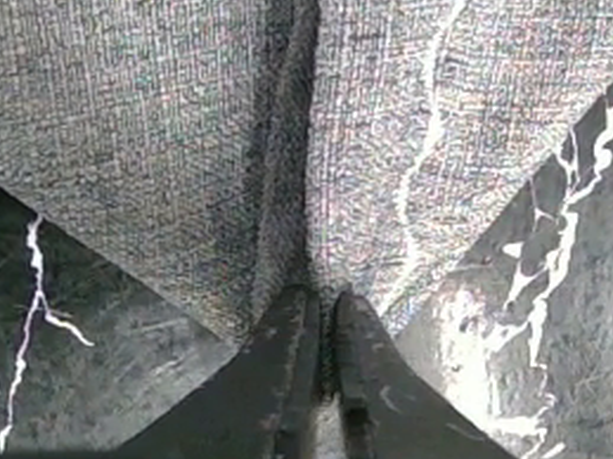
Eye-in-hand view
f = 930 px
hey which is further back, the surface at (x=588, y=79) or the surface at (x=602, y=301)
Options: the surface at (x=602, y=301) | the surface at (x=588, y=79)
the surface at (x=602, y=301)
hey which is further back, the surface at (x=578, y=405) or the surface at (x=261, y=176)
Options: the surface at (x=578, y=405) | the surface at (x=261, y=176)
the surface at (x=578, y=405)
hey which is further back, the surface at (x=474, y=353) or the surface at (x=524, y=57)
Options: the surface at (x=474, y=353) | the surface at (x=524, y=57)
the surface at (x=474, y=353)
distance camera the surface at (x=136, y=296)
Options: 516 mm | 154 mm | 943 mm | 282 mm
154 mm
Based on this photo, what's the distance between the surface at (x=474, y=353) and the surface at (x=261, y=176)?
Options: 34 mm | 162 mm | 74 mm
74 mm
